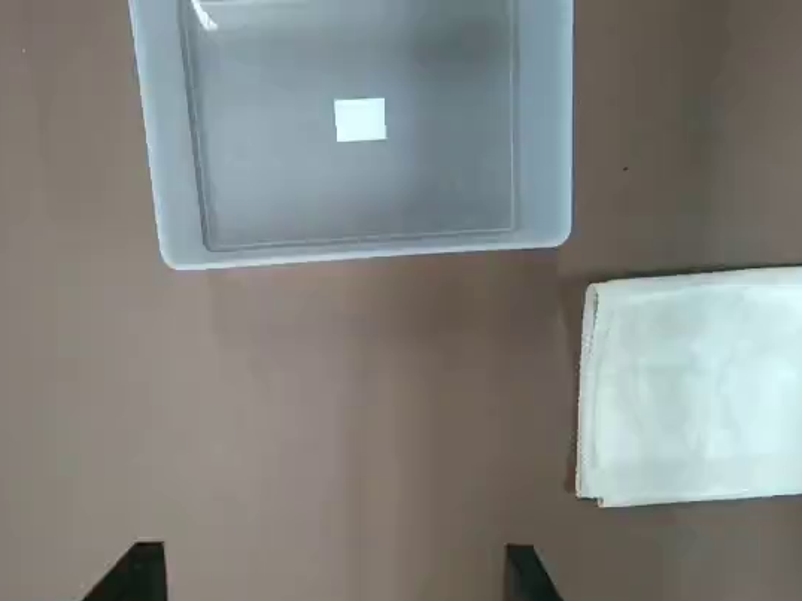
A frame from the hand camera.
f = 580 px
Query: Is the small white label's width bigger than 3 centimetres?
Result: Yes
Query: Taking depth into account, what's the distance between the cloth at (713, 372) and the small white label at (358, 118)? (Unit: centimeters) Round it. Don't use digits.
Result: Forty-three centimetres
